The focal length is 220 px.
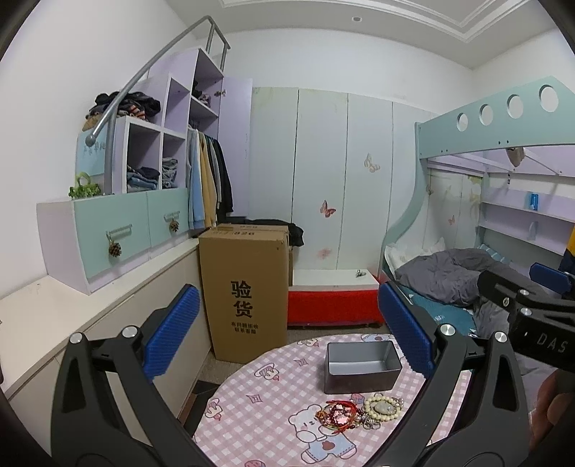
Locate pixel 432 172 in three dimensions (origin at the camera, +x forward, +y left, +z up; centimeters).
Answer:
(159.8, -124.0, 42.4)

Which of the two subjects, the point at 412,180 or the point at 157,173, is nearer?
the point at 157,173

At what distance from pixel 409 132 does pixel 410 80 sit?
0.532 metres

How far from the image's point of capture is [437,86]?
146.3cm

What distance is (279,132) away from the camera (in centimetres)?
160.0

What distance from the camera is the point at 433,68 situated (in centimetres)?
142.8

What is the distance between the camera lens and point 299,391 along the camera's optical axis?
1.106 ft

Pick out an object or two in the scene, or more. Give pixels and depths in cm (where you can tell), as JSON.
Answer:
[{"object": "round table", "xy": [252, 424]}, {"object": "grey tin box", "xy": [363, 366], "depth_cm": 38.9}]

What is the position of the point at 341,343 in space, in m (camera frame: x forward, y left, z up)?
(0.398, -0.107, -0.251)

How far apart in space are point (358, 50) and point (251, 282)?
2.014 meters

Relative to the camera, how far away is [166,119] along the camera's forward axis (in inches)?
40.67

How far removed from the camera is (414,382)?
31.5 centimetres

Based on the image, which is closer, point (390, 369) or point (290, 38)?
point (390, 369)

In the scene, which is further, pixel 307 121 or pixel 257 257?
pixel 307 121

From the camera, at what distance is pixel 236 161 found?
1.564 meters

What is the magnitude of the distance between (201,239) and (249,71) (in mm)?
1424

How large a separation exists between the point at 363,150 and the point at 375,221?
1.884 feet

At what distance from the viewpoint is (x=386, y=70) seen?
1.474 m
